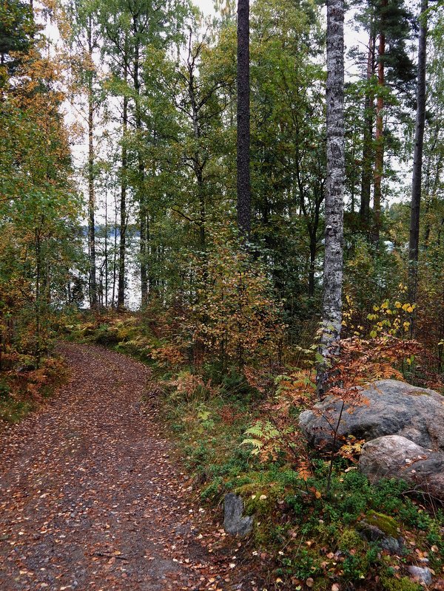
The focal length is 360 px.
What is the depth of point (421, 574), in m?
2.957
